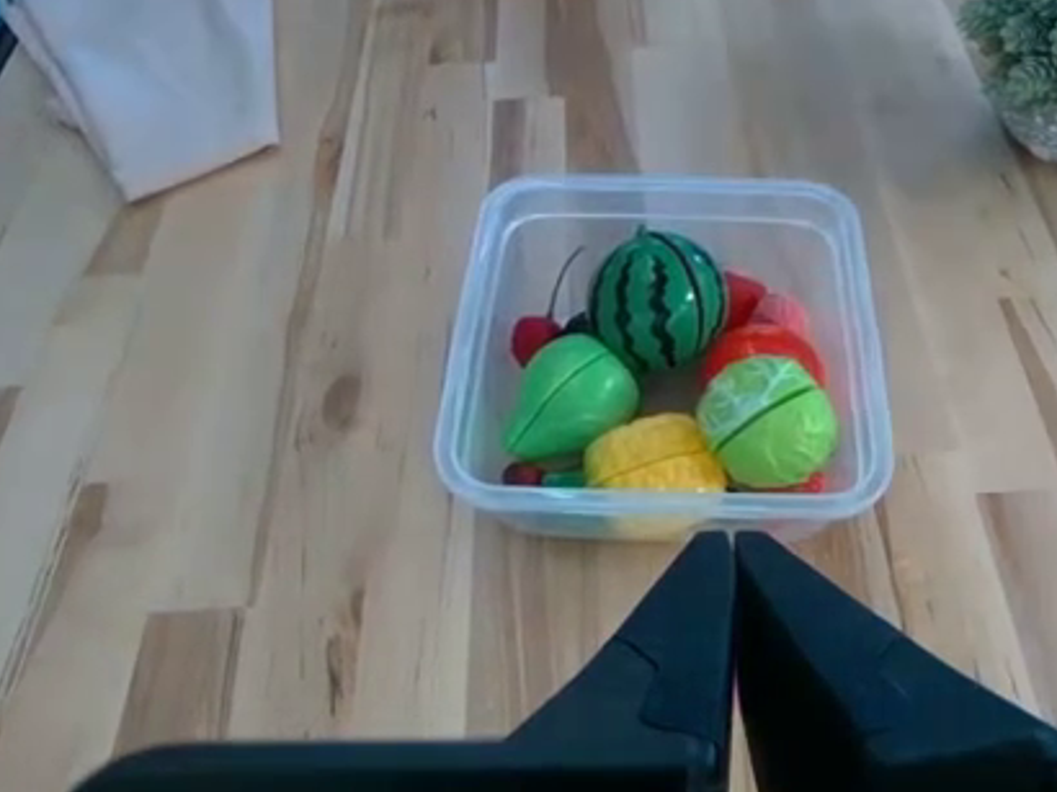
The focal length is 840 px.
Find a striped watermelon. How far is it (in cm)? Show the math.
Pixel: (661, 292)
Edges: (610, 257), (707, 345)
Size in the image = √((707 − 610)² + (345 − 257)²) = 131 px
Physical size ≈ 6.1 cm
Distance = focal length × physical size / size in the image = 840 × 6.1 / 131 = 39.1 cm
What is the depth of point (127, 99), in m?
0.505
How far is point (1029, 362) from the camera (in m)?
0.412
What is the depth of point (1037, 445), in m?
0.386
